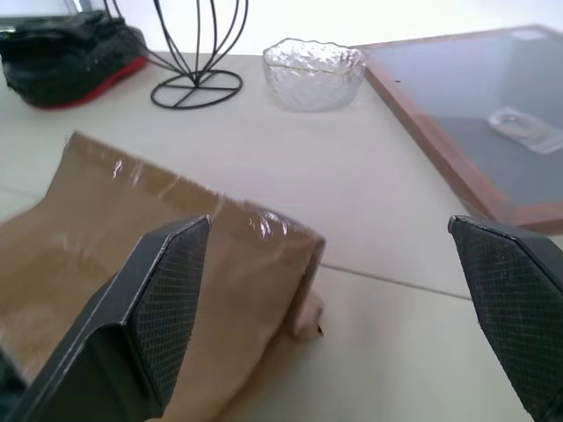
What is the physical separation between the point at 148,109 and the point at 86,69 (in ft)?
0.386

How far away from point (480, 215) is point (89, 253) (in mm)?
258

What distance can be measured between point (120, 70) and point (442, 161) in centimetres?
50.2

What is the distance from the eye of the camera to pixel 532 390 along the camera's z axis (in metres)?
0.067

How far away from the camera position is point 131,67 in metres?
0.569

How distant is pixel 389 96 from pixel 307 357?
32.1cm

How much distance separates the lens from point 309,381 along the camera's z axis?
0.573 feet

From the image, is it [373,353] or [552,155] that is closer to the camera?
[373,353]

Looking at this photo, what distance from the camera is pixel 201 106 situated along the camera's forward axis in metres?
0.455

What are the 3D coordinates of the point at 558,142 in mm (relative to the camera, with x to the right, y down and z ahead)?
(242, -59, 296)

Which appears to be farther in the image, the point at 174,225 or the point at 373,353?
the point at 373,353

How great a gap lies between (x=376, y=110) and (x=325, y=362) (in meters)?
0.303

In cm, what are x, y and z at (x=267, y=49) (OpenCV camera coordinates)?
(-1.3, -22.1, 47.3)

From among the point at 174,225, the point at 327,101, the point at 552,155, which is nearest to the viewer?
the point at 174,225

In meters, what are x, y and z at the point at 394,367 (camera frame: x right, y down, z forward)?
(0.061, 0.081, 0.178)

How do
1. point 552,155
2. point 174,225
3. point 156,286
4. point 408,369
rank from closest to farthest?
point 156,286, point 174,225, point 408,369, point 552,155

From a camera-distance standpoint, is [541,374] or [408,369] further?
[408,369]

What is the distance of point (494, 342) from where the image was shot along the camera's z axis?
80 mm

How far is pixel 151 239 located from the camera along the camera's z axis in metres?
0.076

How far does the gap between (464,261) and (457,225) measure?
0.035 feet

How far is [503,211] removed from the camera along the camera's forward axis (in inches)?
9.39

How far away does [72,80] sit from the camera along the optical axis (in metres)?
0.476

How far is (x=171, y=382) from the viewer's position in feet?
0.234
